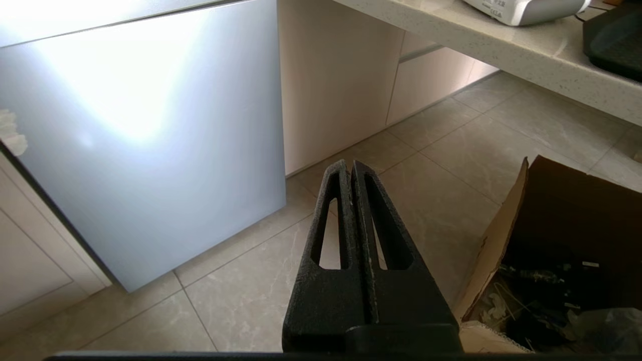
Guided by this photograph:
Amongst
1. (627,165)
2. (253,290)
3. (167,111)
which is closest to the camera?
(167,111)

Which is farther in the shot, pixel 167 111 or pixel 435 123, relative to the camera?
pixel 435 123

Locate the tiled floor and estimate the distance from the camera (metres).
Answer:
(251, 280), 1.093 metres

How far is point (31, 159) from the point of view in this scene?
2.123ft

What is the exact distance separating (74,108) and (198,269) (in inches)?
25.89

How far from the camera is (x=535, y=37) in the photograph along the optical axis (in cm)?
48.7

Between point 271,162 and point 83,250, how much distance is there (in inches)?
23.71

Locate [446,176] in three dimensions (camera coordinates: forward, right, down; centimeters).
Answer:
(146.7, 56.6, -1.3)

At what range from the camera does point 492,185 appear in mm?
1435

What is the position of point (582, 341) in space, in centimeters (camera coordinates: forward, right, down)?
(82.1, 66.9, 41.6)

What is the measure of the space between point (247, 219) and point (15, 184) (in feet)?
2.07

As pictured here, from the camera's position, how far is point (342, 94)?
49.03 inches

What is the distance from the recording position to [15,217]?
2.505 feet

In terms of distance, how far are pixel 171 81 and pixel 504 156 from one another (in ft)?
4.89

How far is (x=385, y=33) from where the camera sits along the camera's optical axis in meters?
1.21

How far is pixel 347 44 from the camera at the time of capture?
111.6 centimetres

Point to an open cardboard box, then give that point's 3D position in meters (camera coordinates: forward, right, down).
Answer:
(566, 241), at (1.061, 0.811, 0.206)

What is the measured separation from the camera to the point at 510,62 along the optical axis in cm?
48.3

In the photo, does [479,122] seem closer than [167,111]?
No
